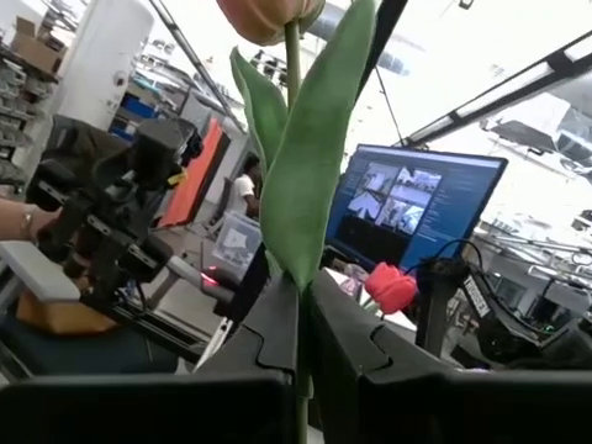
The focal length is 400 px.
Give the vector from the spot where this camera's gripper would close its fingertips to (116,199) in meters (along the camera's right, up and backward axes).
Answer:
(-0.221, 0.047, -0.362)

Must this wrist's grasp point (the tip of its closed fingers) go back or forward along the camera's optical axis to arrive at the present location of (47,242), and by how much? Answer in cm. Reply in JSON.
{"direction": "forward", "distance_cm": 38.0}

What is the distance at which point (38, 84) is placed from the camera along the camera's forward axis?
10.639ft

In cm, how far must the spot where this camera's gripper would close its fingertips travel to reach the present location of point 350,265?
130.3

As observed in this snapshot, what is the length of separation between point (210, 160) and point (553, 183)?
3.486 m

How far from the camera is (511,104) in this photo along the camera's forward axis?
250.5cm

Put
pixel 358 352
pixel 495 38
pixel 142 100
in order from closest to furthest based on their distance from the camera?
1. pixel 358 352
2. pixel 495 38
3. pixel 142 100

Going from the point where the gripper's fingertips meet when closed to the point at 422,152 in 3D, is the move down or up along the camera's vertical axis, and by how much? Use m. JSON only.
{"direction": "up", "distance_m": 0.233}

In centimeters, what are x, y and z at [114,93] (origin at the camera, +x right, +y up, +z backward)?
(-173.0, 122.5, -365.1)

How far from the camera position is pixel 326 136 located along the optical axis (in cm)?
10.6

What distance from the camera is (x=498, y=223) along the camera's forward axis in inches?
167.20

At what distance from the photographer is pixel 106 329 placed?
1.149m

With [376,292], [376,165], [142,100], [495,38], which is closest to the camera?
[376,292]

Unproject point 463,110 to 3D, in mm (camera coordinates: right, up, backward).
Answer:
(1175, 790, -2943)

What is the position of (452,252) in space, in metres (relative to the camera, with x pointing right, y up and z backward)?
(0.388, -0.076, -1.040)

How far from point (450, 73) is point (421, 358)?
3744 millimetres

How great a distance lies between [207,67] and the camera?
3.915m

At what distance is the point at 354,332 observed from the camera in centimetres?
7.2

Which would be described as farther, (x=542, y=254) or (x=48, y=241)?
(x=542, y=254)

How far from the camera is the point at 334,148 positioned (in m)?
0.106

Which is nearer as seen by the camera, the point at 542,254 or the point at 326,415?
the point at 326,415

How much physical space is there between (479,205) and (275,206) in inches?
40.02

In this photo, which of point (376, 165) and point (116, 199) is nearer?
point (116, 199)

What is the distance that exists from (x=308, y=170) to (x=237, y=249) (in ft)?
3.952

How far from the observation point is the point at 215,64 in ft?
12.898

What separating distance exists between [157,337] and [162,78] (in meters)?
3.915

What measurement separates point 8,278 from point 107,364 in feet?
1.089
